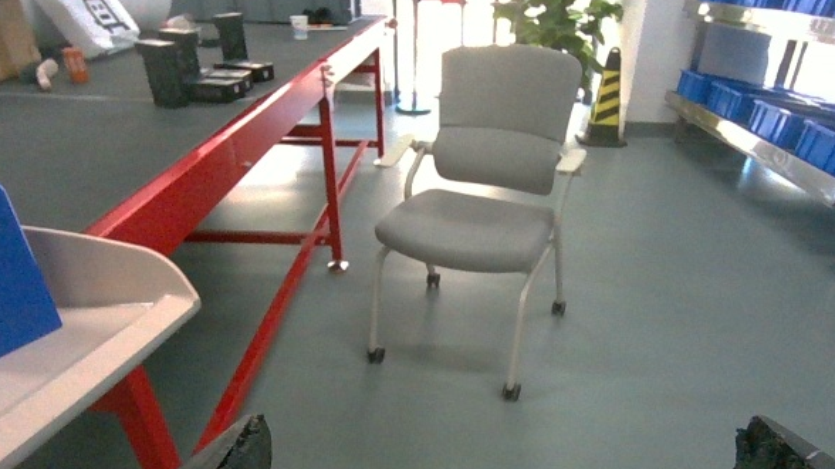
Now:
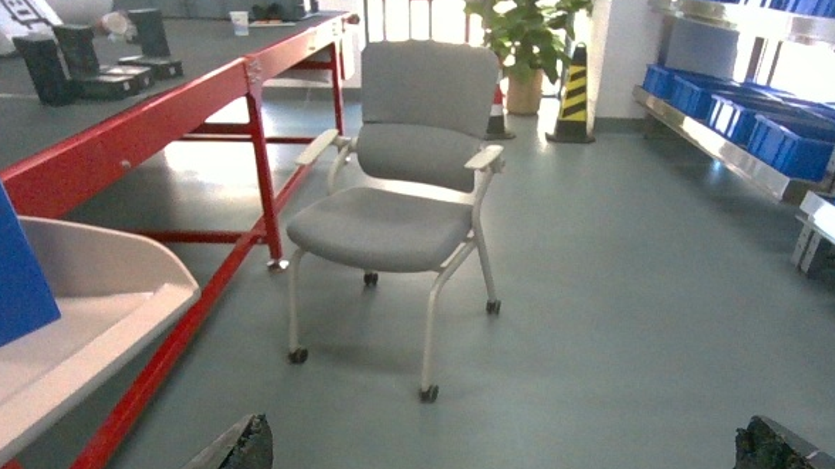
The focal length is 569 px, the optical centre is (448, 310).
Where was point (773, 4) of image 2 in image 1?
[824, 12]
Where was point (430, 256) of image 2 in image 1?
[525, 257]
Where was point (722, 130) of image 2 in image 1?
[766, 134]
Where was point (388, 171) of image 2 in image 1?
[465, 173]
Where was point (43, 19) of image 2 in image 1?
[121, 23]
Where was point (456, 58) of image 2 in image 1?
[537, 63]
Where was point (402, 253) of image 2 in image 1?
[497, 254]
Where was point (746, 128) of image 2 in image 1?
[793, 133]
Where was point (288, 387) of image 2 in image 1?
[372, 385]
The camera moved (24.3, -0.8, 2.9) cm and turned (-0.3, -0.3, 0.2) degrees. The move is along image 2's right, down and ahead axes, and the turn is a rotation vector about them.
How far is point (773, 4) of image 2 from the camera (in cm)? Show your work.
In image 1: (824, 12)
Lens distortion: small
With the camera's turn undone = (824, 12) rotated by (0.3, 0.3, -0.2) degrees = (828, 6)
Parallax in x = 828 − 773 = 55 px
Pixels from centre = 828 − 448 = 380 px
Depth = (focal length × move right − pixels from centre × move ahead) ÷ parallax = (569 × 24.3 − 380 × 2.9) ÷ 55 = (13826.7 − 1102) ÷ 55 = 12724.7 ÷ 55 = 231.4 cm
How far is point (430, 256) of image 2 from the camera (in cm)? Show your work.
In image 1: (525, 257)
Lens distortion: small
With the camera's turn undone = (525, 257) rotated by (0.3, 0.3, -0.2) degrees = (528, 254)
Parallax in x = 528 − 430 = 98 px
Pixels from centre = 528 − 448 = 80 px
Depth = (focal length × move right − pixels from centre × move ahead) ÷ parallax = (569 × 24.3 − 80 × 2.9) ÷ 98 = (13826.7 − 232) ÷ 98 = 13594.7 ÷ 98 = 138.7 cm
